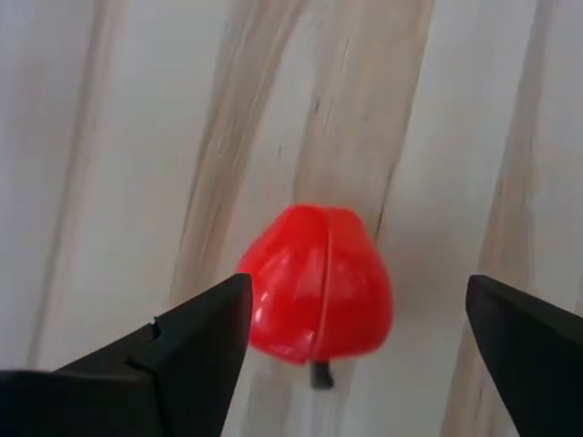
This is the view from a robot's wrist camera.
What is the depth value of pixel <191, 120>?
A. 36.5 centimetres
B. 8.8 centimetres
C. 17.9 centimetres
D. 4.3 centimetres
C
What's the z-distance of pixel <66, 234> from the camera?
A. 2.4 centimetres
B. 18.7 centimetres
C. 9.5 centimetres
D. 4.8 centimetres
B
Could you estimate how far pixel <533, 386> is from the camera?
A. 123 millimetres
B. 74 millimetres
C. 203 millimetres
B
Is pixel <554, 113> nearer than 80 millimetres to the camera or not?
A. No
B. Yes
A
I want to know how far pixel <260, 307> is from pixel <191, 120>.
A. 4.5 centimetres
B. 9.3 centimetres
B
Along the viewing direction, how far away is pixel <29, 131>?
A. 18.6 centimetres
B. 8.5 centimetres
A
